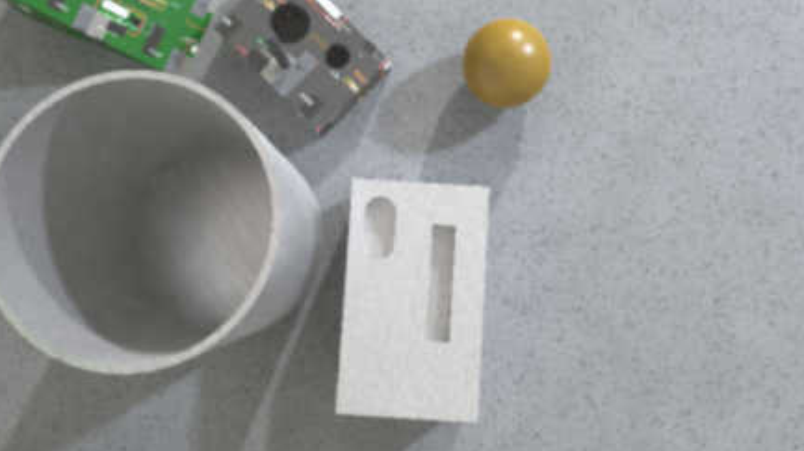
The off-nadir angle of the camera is 4 degrees.
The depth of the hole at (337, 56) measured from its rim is 1.3 cm.
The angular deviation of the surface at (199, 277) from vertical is 90 degrees.
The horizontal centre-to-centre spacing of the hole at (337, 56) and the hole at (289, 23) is 4.1 cm.
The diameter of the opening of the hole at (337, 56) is 1.8 cm.
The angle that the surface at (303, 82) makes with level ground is 0 degrees.
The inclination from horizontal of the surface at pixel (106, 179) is 90 degrees.
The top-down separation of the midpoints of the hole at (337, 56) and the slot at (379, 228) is 12.4 cm.
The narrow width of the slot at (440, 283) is 1.4 cm.
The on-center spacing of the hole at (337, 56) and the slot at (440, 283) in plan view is 16.8 cm.
